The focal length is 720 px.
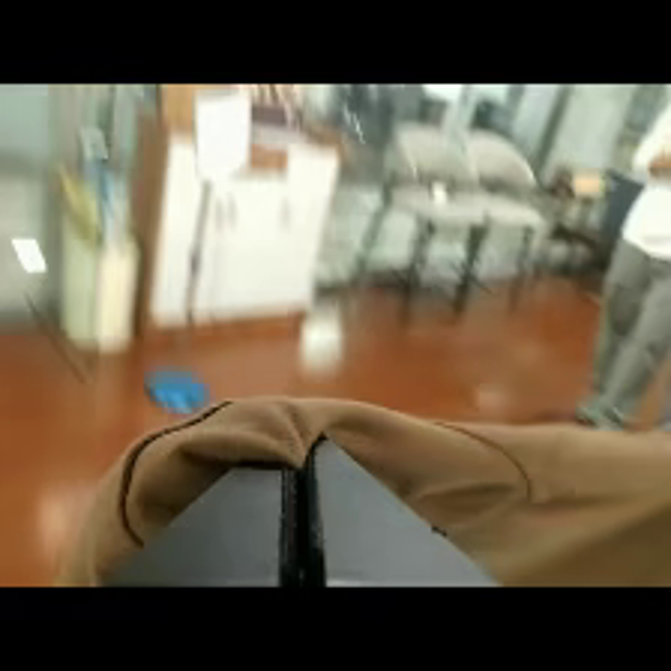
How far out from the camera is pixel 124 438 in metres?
2.690

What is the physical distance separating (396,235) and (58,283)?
201.7 centimetres

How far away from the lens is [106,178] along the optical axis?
3128 millimetres

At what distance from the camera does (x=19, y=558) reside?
6.771 ft

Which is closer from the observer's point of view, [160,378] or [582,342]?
[160,378]

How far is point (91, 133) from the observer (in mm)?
3065

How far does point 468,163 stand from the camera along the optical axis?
4.258m

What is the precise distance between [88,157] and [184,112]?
1.520 ft

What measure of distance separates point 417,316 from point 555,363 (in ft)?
2.761

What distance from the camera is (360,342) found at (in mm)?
3881

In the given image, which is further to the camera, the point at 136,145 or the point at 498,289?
the point at 498,289

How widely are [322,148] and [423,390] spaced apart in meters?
1.300

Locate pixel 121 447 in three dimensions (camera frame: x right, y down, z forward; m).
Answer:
(-0.701, 0.369, 2.637)

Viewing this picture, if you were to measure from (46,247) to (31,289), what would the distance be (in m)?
0.213

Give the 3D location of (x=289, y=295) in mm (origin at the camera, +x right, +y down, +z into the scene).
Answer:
(-130, -285, 3937)

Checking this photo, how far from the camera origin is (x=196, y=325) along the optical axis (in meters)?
3.627

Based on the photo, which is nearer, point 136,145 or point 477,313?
point 136,145

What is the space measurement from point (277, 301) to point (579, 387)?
1.706m

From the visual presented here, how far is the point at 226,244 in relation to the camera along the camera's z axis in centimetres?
354.4

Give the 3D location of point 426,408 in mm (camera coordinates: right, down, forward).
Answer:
(533, 289, 3369)

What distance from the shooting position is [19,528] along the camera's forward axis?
218.3cm
